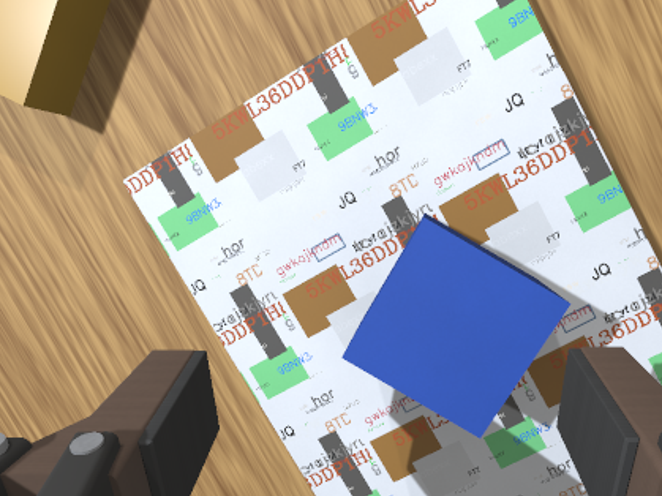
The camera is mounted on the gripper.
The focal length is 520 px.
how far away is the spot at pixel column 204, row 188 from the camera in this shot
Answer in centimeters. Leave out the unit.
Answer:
18.9
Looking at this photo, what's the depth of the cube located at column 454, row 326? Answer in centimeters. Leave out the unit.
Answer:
13.4
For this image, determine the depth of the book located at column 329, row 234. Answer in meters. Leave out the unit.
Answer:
0.182
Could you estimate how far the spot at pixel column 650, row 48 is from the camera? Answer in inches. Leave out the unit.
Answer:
7.1
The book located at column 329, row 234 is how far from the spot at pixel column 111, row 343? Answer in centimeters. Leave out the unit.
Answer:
11.4
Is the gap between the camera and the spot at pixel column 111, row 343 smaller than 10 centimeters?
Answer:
no
